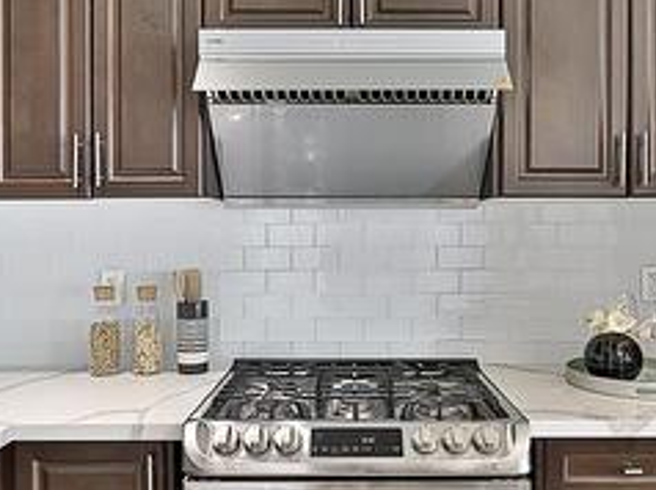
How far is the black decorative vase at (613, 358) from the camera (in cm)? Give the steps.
Opposite edges: (581, 356), (644, 357)
True size ~ 15.9 cm
Size in pixels = sqrt((644 - 581)**2 + (357 - 356)**2) = 63 px
Focal length ~ 920 px
Distance = focal length * true size / size in pixels = 920 * 15.9 / 63 = 232.2 cm
